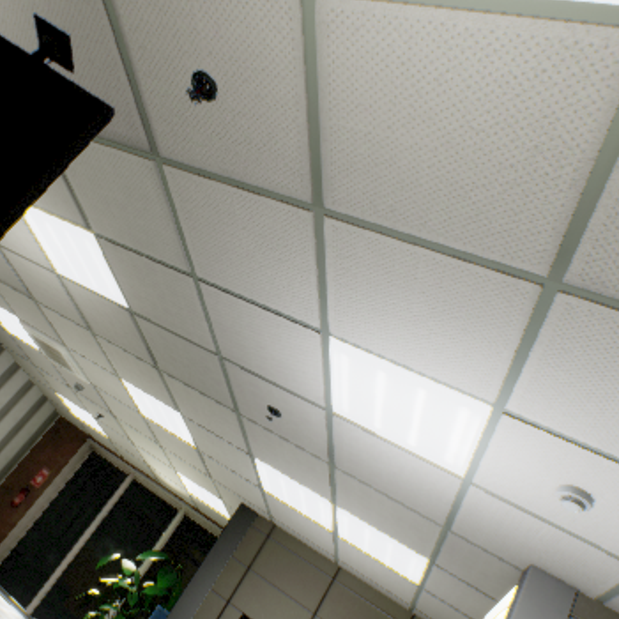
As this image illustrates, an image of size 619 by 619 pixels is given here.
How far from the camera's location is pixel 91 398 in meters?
8.80

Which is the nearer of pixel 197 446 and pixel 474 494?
pixel 474 494

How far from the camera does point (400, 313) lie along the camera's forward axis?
2.96m

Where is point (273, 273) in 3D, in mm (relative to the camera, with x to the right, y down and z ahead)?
(-231, -209, 3271)

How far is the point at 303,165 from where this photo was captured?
8.24 feet

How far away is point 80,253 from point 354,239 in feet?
9.32

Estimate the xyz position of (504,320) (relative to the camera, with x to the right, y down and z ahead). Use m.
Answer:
(0.81, 0.05, 2.63)

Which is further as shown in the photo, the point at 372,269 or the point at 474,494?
the point at 474,494

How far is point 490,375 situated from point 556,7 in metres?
1.75

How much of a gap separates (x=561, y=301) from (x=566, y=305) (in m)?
0.02

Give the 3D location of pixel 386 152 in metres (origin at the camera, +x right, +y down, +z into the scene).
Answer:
(0.27, -0.60, 2.25)

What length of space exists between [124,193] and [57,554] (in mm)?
9728

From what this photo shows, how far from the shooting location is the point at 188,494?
1018cm

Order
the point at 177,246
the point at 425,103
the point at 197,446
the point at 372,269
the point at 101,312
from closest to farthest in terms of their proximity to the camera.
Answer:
the point at 425,103
the point at 372,269
the point at 177,246
the point at 101,312
the point at 197,446

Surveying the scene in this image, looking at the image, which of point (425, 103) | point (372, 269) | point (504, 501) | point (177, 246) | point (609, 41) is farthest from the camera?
point (504, 501)

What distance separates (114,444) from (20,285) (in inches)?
217

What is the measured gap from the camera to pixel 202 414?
6.06m

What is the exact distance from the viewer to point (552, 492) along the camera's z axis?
3495 millimetres

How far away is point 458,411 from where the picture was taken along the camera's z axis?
11.0 feet

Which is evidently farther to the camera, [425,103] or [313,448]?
[313,448]

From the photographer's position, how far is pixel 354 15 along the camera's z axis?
189cm

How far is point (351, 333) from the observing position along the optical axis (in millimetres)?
3328

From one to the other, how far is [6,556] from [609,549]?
10.9 m
